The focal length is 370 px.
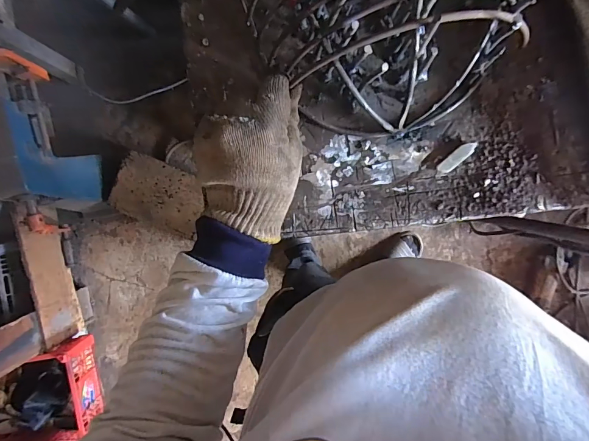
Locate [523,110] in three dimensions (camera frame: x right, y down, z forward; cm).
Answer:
(20.8, -10.1, 36.7)

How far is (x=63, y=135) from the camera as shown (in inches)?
39.23

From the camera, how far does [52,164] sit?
0.95 meters

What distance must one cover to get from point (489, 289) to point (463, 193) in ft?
0.32

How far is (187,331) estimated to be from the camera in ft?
0.93

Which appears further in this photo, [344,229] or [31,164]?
[31,164]

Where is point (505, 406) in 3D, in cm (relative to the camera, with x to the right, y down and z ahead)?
(12.0, 10.8, 22.8)

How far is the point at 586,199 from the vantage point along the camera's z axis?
37.0cm

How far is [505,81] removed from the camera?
1.206 feet

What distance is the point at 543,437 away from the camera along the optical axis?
8.53 inches

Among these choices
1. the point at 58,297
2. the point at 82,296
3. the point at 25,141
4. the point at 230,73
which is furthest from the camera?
the point at 82,296

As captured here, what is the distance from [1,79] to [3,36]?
0.335 ft

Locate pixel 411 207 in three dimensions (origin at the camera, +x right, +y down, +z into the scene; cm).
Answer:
(10.8, -1.2, 36.5)

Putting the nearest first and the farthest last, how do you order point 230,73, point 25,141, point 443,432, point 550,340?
point 443,432, point 550,340, point 230,73, point 25,141

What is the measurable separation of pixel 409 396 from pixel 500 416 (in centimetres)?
4.9

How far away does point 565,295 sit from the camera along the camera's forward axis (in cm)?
125.7

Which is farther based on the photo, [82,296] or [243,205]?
[82,296]

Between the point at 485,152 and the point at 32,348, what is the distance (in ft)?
3.90

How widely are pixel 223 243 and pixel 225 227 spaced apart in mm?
13

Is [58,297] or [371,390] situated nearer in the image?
[371,390]

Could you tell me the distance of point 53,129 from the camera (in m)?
0.96

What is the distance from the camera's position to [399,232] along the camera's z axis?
1248 mm

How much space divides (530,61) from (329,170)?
20.5 centimetres
